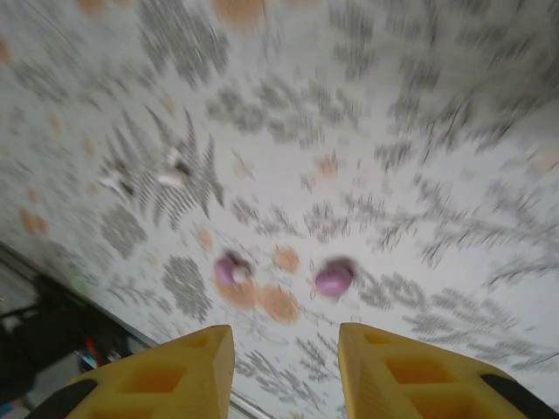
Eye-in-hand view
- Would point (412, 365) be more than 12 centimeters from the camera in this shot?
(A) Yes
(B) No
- B
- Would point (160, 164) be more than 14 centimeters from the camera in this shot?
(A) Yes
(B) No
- A
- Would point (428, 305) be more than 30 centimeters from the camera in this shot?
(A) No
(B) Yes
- A
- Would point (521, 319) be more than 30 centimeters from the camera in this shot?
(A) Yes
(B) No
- B
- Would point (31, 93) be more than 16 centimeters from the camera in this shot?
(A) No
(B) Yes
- B
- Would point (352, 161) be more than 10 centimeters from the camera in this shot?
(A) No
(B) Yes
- B
